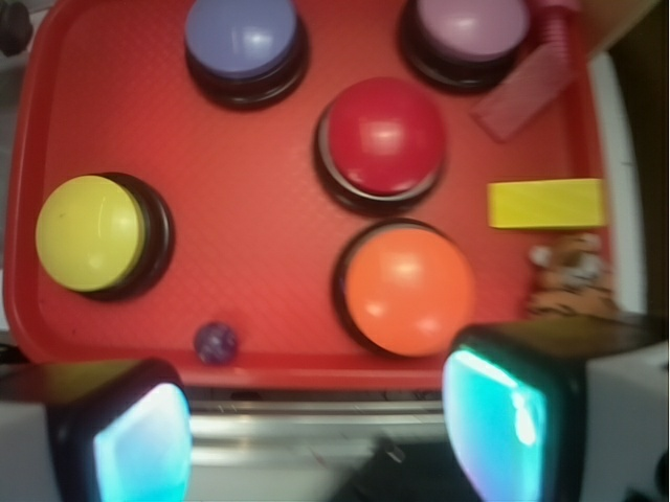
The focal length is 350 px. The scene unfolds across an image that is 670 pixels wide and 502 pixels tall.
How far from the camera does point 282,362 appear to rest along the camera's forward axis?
21.8cm

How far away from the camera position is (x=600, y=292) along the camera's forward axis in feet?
0.681

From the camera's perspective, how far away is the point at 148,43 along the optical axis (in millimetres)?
248

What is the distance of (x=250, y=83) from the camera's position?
8.91 inches

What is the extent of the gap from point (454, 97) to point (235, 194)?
0.170 metres

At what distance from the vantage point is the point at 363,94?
0.207m

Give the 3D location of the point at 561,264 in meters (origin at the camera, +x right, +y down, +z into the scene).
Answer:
(0.161, 0.005, 0.221)

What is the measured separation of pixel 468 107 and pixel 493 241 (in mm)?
97

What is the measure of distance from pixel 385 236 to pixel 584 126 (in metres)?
0.168

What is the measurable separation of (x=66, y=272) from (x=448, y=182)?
0.829 ft

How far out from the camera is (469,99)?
0.240m

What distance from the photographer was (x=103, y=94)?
0.244 meters

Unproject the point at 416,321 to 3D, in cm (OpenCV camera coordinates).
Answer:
(5.6, 3.7, 19.6)

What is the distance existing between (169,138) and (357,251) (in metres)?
0.155

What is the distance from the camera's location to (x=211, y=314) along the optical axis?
0.229m

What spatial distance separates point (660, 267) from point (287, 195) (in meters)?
0.296

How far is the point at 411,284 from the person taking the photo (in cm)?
19.8

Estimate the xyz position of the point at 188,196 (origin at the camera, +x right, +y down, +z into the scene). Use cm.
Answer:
(-8.9, -4.1, 23.6)
